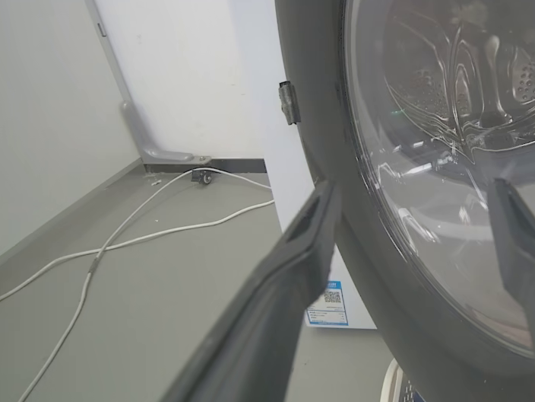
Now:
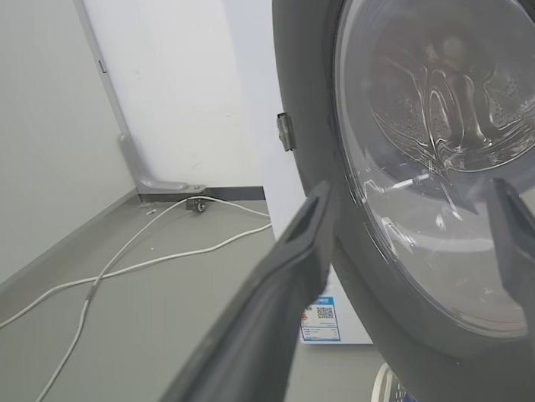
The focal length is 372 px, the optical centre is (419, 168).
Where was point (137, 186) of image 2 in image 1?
[142, 156]
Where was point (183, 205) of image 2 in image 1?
[189, 176]
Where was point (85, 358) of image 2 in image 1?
[86, 333]
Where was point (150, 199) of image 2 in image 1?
[155, 170]
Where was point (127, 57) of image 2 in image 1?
[127, 20]
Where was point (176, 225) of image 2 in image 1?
[182, 197]
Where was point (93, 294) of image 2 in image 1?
[96, 267]
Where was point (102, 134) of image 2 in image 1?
[103, 101]
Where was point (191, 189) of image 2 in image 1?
[197, 160]
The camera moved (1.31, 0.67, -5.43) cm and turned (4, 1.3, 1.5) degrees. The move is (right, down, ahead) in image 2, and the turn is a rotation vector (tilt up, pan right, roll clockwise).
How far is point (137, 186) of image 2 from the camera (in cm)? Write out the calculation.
In image 1: (142, 156)
Lens distortion: too large to triangulate
Depth ≈ 119.2 cm
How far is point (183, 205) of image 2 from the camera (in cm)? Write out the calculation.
In image 1: (189, 176)
Lens distortion: small
With the camera's turn undone = (189, 176) rotated by (-4, -1.3, -1.5) degrees = (177, 209)
Parallax in x = 177 - 183 = -6 px, too small to triangulate
Depth ≈ 122.1 cm
